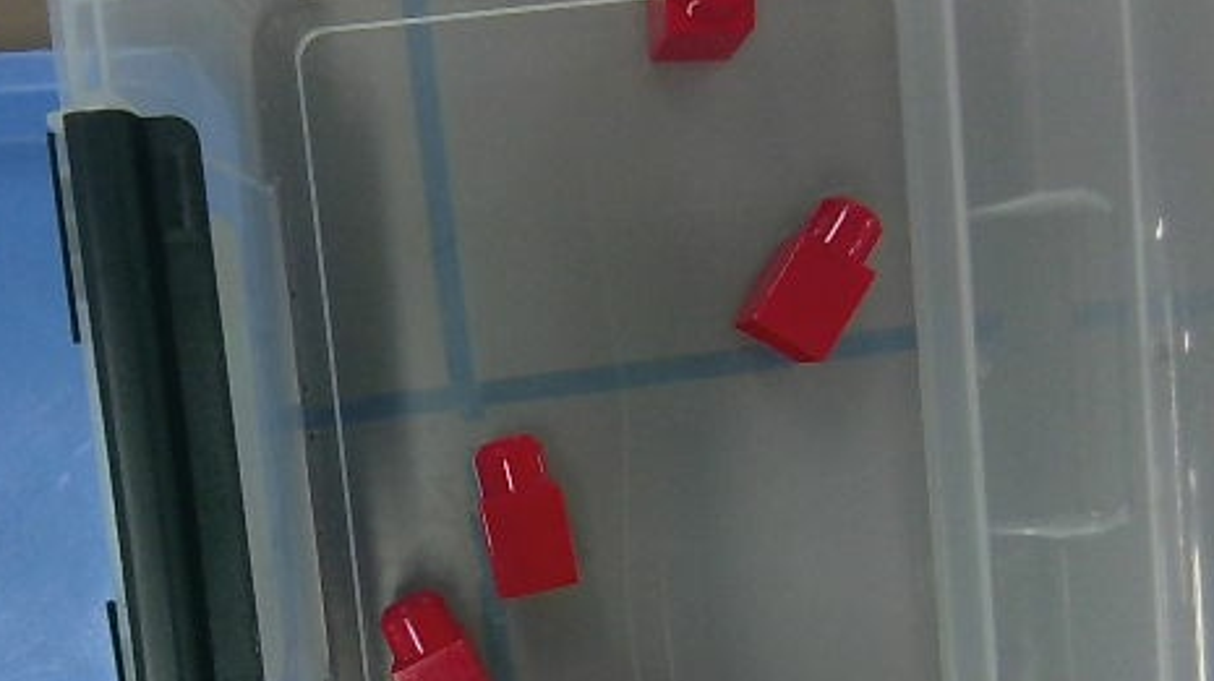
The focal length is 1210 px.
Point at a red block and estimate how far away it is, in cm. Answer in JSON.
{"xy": [808, 293], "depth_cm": 42.8}
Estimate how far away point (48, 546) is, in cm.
47.6
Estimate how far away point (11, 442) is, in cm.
47.2
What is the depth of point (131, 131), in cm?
29.4
